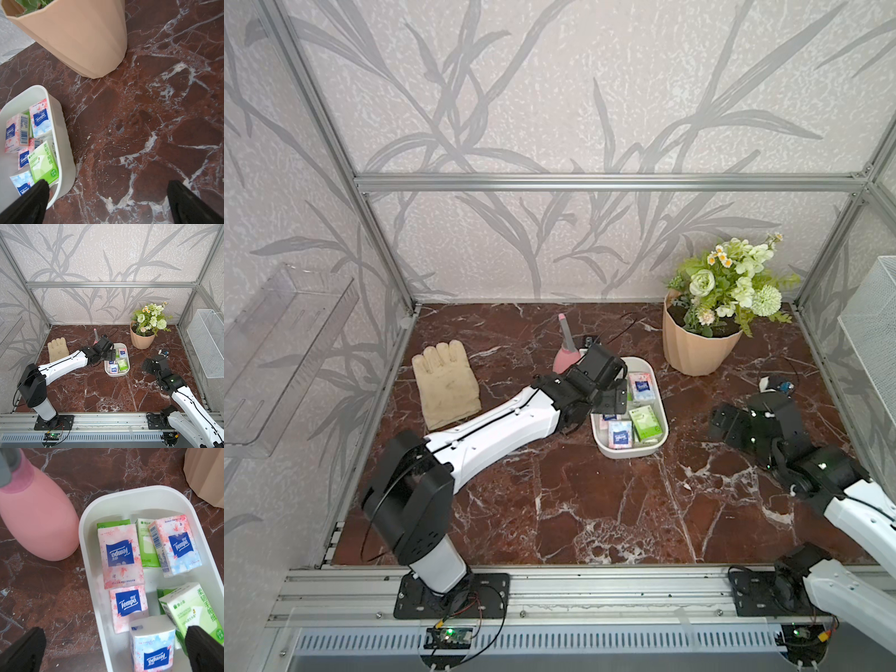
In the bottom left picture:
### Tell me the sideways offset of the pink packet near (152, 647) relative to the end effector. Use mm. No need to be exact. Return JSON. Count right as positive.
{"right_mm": 45}

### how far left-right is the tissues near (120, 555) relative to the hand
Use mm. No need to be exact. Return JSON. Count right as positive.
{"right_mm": 8}

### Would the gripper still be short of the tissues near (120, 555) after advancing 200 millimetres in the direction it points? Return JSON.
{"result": false}

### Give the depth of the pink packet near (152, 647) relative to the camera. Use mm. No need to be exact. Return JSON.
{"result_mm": 177}

